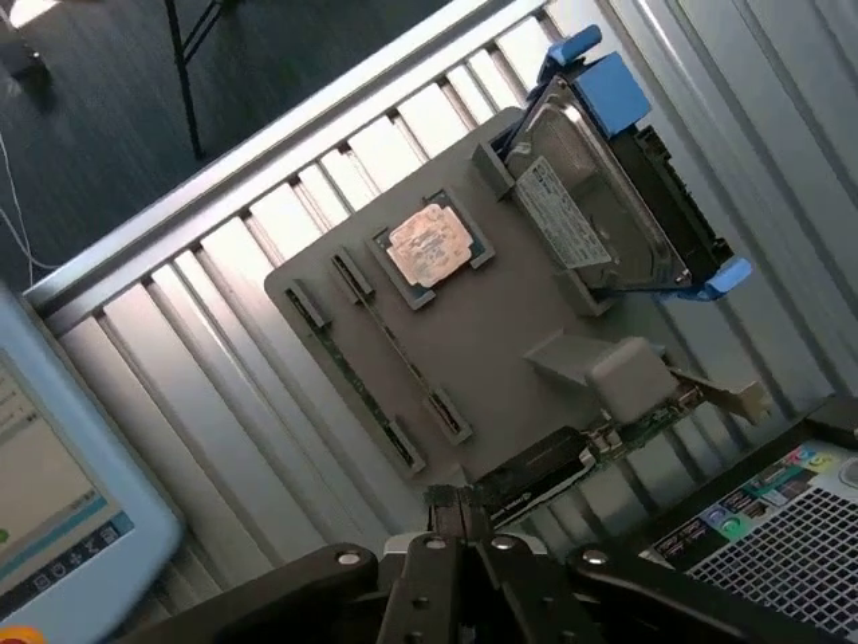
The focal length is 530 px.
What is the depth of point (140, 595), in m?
0.32
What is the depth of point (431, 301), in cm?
34.9
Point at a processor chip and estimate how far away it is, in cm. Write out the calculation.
Position in the image: (431, 244)
Edge pixels: (398, 269), (462, 222)
Apparent size = √((462 − 398)² + (269 − 222)²) = 79 px
True size ≈ 5.0 cm
Distance from the camera = focal length × true size / apparent size = 530 × 5.0 / 79 = 33.5 cm
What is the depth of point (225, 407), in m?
0.36
